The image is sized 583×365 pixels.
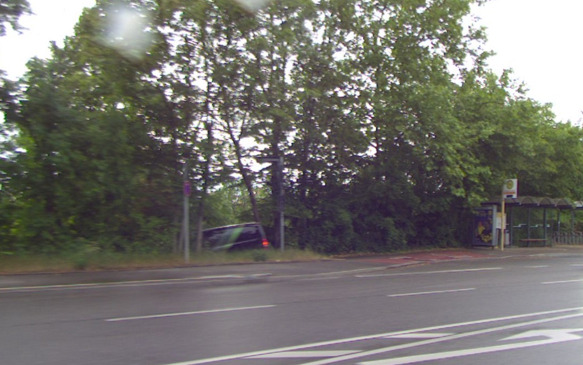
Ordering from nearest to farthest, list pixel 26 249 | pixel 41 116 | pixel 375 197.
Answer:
pixel 41 116
pixel 26 249
pixel 375 197

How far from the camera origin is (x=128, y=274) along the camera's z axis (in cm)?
1312

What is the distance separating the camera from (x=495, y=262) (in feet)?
66.7

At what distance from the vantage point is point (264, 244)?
60.6ft

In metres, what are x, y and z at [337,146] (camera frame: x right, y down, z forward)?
(2.14, -1.58, 26.18)

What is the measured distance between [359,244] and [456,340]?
1960 centimetres

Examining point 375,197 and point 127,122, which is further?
point 375,197

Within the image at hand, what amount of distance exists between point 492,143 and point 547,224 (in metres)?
12.9

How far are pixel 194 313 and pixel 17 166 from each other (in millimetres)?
8079

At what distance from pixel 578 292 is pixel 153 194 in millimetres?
11875

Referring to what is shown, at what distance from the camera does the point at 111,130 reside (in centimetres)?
1563

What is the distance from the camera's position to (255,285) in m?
12.5

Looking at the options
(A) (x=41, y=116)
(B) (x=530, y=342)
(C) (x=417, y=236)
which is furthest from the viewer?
(C) (x=417, y=236)

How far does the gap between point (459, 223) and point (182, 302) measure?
23.7 m

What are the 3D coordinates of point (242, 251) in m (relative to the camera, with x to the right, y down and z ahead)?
(-1.53, 2.09, 17.57)

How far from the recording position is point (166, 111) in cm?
1697

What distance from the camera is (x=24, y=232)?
17.5m

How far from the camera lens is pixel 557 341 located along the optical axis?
7265 mm

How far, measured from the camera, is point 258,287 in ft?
39.8

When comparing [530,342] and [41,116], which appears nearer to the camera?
[530,342]

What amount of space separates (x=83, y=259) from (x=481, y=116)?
2284cm

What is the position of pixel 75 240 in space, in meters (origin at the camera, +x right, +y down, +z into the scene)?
(-5.76, 1.49, 14.98)

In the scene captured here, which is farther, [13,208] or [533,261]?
[533,261]
